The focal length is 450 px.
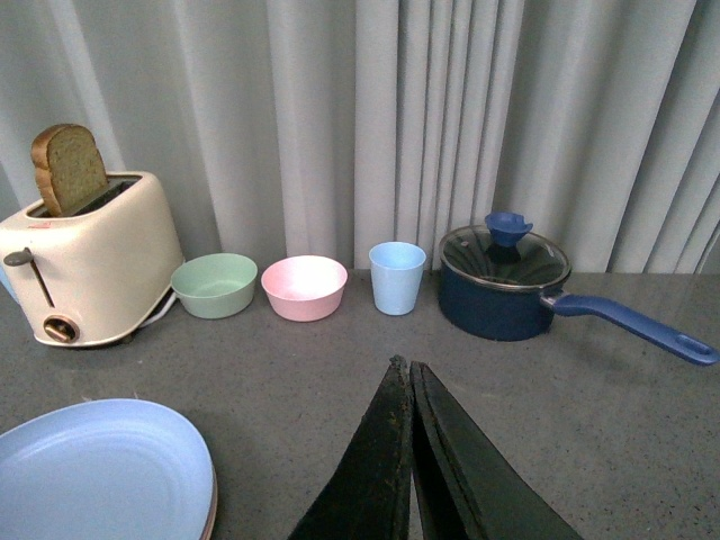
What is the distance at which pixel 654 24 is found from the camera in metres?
0.529

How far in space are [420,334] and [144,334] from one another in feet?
1.168

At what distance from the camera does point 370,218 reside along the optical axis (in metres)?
0.672

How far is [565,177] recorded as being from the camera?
0.646 metres

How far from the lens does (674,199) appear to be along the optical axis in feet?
2.145

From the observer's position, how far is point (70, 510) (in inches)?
14.21

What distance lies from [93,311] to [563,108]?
2.073 feet

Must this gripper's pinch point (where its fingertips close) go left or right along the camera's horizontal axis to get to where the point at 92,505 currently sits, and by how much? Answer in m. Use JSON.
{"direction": "left", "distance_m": 0.227}

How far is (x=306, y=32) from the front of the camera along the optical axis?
1.745 ft

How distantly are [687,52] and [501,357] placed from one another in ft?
1.453

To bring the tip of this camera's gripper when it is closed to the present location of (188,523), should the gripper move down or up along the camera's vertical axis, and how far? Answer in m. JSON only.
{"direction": "down", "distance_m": 0.166}

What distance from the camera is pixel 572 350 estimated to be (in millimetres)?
555

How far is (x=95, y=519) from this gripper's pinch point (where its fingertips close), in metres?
0.377

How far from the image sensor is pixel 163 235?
62.8 centimetres

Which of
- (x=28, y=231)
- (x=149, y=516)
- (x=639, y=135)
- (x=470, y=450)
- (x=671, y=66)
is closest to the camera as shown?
(x=470, y=450)

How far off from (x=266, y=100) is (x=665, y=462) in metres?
0.620

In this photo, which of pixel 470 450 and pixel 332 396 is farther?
pixel 332 396

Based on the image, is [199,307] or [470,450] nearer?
[470,450]

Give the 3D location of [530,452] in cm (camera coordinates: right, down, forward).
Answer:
(16.3, 17.1, 42.8)

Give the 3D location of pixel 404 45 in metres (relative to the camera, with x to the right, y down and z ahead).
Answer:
(0.053, -0.280, 0.543)

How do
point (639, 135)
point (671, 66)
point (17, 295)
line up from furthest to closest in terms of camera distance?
point (639, 135) > point (671, 66) > point (17, 295)

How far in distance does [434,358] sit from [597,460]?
19.7 centimetres

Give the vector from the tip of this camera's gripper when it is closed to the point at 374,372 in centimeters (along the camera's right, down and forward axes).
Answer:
(0.8, 9.1, 41.9)

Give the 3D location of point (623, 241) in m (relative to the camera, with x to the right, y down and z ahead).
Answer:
(0.414, -0.053, 0.699)

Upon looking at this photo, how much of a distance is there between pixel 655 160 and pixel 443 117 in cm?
30.6

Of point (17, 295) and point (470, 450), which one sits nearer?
point (470, 450)

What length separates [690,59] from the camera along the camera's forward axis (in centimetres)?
55.0
